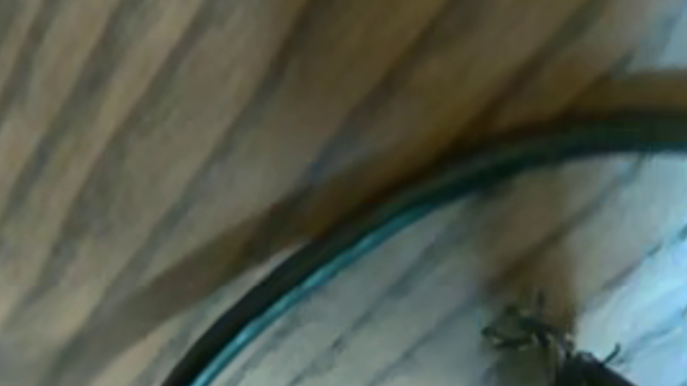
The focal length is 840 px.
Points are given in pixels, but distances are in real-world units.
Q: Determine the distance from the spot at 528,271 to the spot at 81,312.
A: 57 mm
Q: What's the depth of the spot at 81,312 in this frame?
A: 110 mm
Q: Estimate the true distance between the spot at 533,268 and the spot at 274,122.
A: 33 mm
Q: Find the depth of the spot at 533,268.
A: 97 mm
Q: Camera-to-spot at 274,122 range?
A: 89 mm
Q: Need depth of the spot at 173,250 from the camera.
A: 101 mm
